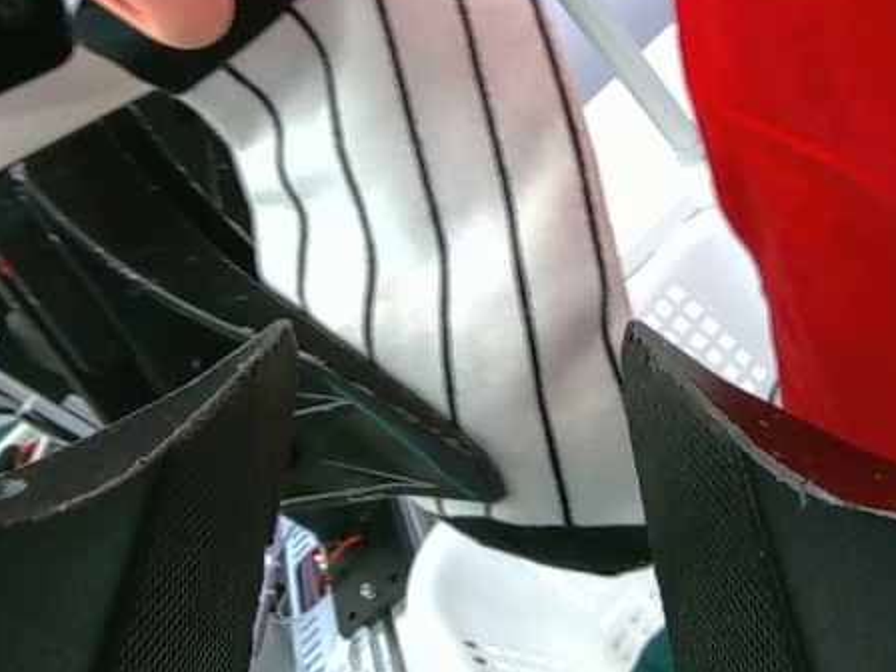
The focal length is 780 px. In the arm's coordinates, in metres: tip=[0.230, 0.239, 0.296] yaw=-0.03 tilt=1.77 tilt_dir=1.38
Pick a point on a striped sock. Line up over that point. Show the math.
Striped sock: pixel (433, 189)
Where the gripper would land: (457, 339)
Error right in the image ≈ 0.014 m (as if seen from straight overhead; perspective puts the point's pixel left of the landing spot)
Error up in the image ≈ 0.009 m
Image right, in the arm's axes = (cos(yaw), sin(yaw)) = (cos(-0.03), sin(-0.03)) = (1.000, -0.030)
Image up, in the arm's axes = (-sin(yaw), cos(yaw)) = (0.030, 1.000)
Move = error right · image right + error up · image up = 0.014 · (1.000, -0.030) + 0.009 · (0.030, 1.000) = (0.014, 0.009) m
New position = tip + move = (0.230, 0.239) + (0.014, 0.009) = (0.244, 0.248) m
Distance to move = √(0.014² + 0.009²) = 0.017 m
Lined up to begin with (within 0.02 m)? 0.017 < 0.02, so yes
